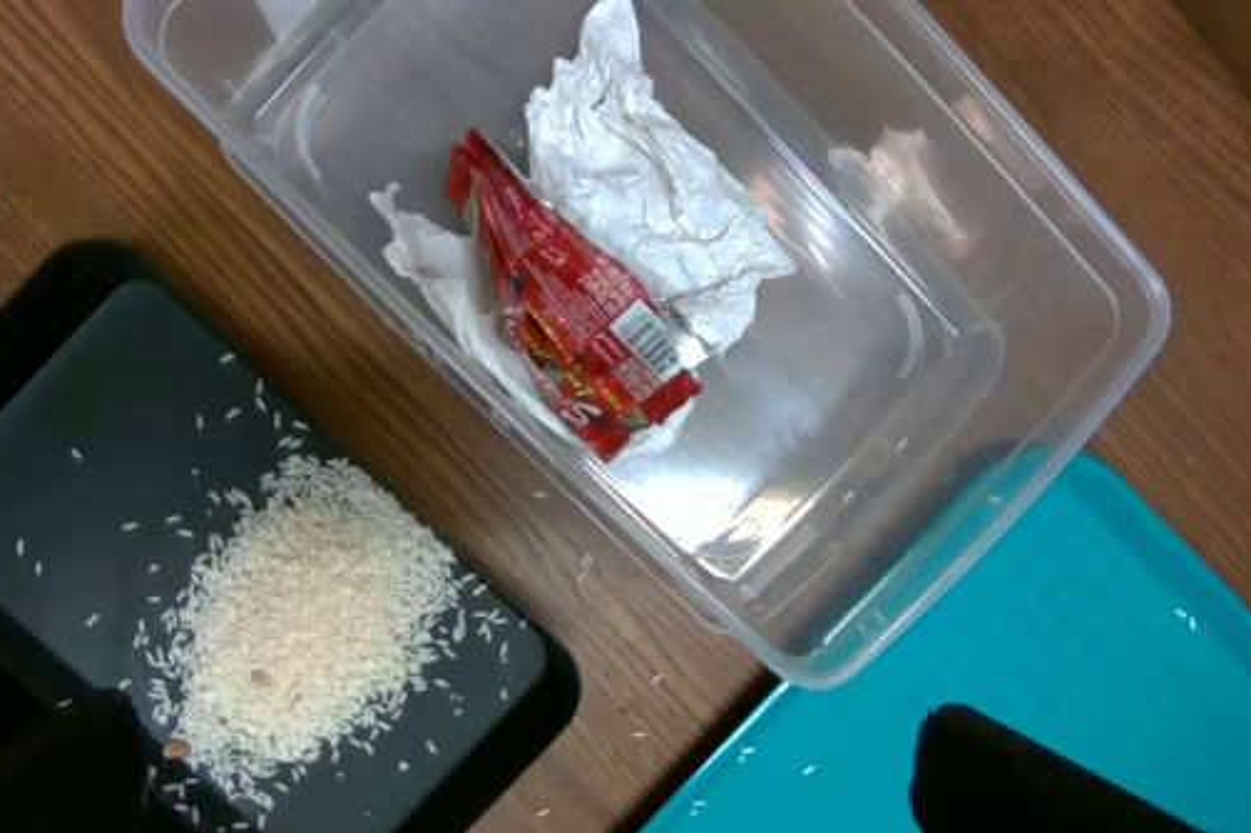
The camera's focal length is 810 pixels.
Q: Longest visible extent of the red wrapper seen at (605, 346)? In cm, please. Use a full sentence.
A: Measured end to end, the red wrapper seen at (605, 346) is approximately 12.8 cm.
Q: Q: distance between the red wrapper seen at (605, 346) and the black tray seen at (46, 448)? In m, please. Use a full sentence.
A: Between the red wrapper seen at (605, 346) and the black tray seen at (46, 448), the distance is 0.239 m.
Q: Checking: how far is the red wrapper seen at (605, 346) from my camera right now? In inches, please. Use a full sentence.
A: The estimated depth of the red wrapper seen at (605, 346) from the camera is 12.5 in.
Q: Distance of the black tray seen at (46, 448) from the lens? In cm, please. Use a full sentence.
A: The camera is separated from the black tray seen at (46, 448) by 34.0 cm.
